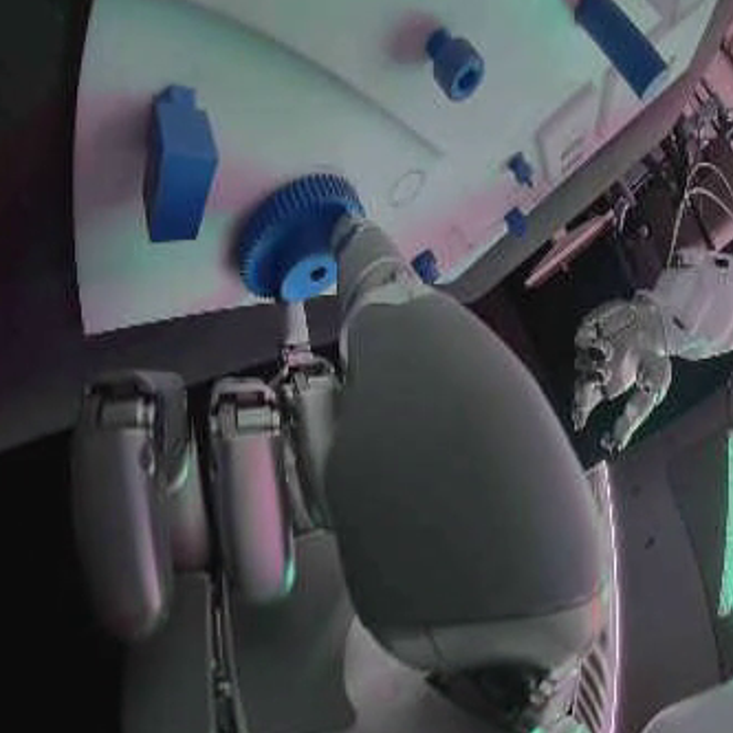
[request] Tell me how far into the scene the gear at 300,238 sits, measured from the camera.
[reply] 111 millimetres.
[request] Depth to pixel 602,75, please.
[reply] 122 millimetres.
[request] what depth is pixel 227,285 at
[reply] 136 millimetres.
[request] Calculate the distance from the gear at 300,238 to pixel 423,89.
[reply] 64 millimetres.
[request] Can you tell how far the blue block at 179,163 is from the camera?
[reply] 48 millimetres.
[request] For this photo, is pixel 544,166 or pixel 370,146 closer to the camera?
[reply] Pixel 370,146.
[request] Roughly how far is the blue block at 179,163 from pixel 544,166 in the actual scene?
[reply] 272 millimetres.
[request] depth from camera for pixel 505,177
[reply] 196 millimetres.
